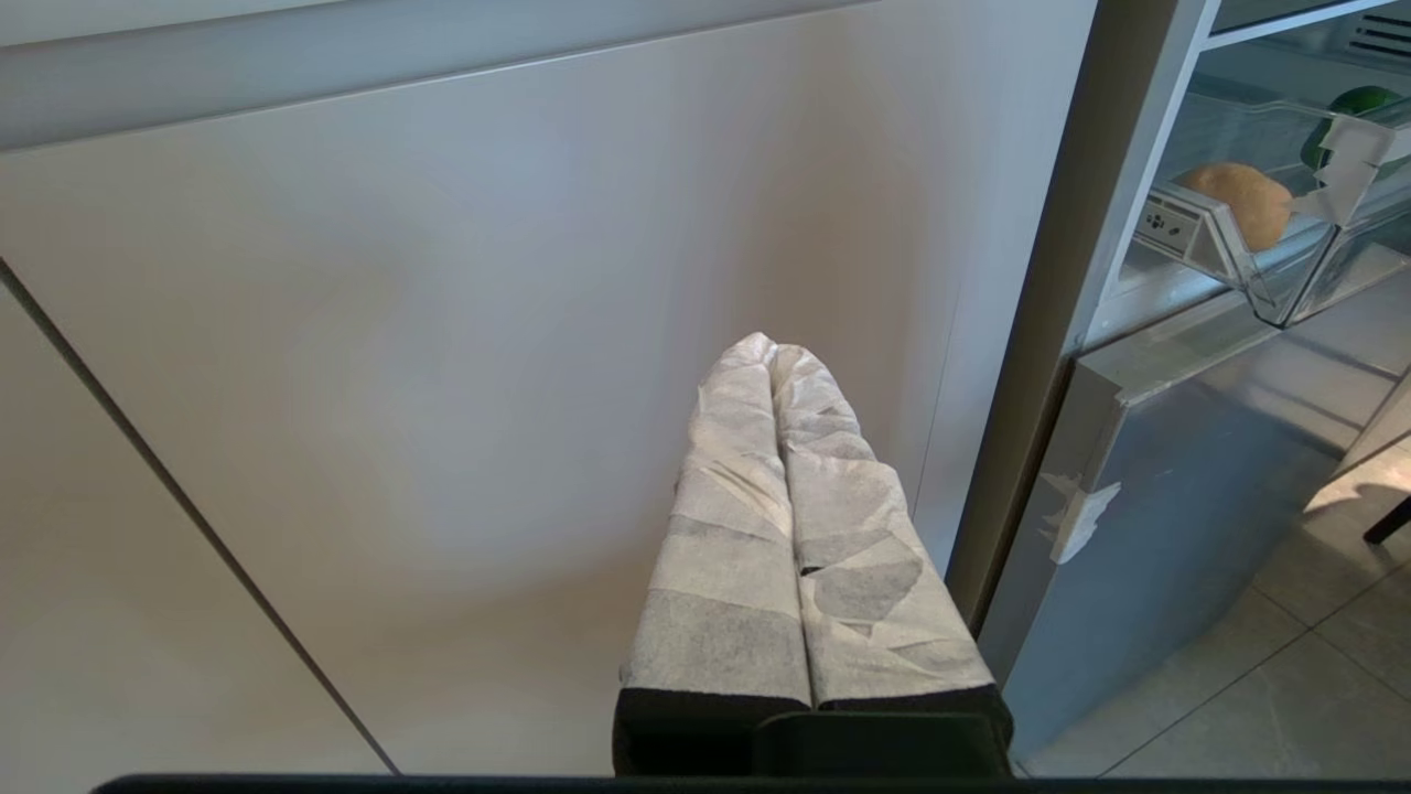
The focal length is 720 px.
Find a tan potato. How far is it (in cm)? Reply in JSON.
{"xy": [1231, 183], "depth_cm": 52.7}
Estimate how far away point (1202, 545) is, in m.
0.858
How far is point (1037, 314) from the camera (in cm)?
57.5
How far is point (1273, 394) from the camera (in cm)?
67.2
